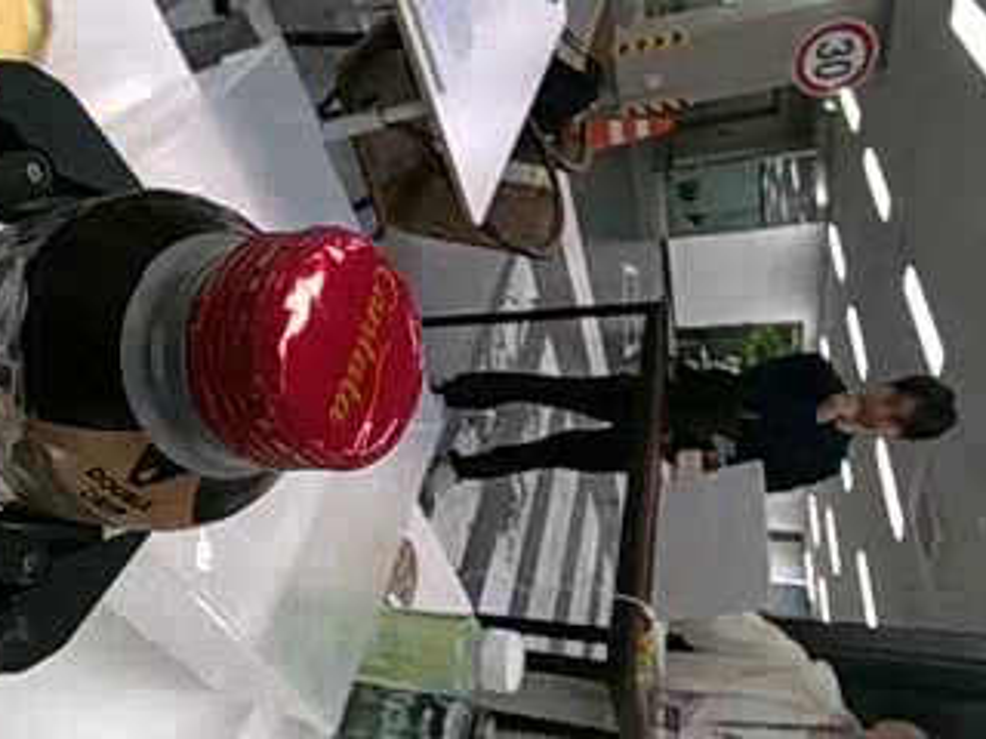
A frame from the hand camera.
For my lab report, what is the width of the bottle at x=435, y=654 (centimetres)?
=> 5.2
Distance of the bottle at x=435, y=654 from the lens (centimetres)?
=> 45.3
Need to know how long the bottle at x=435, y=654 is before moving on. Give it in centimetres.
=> 10.5
